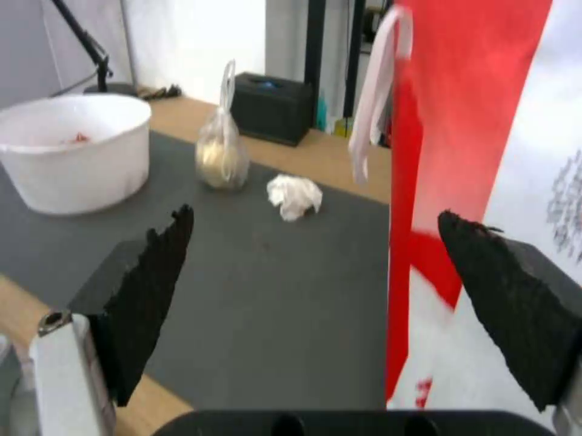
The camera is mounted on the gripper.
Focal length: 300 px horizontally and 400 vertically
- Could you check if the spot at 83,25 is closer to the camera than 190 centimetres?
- yes
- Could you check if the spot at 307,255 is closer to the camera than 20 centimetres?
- no
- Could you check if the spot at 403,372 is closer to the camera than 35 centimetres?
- yes
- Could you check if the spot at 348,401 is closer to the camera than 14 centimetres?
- no
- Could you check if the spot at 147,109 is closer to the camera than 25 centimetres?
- no
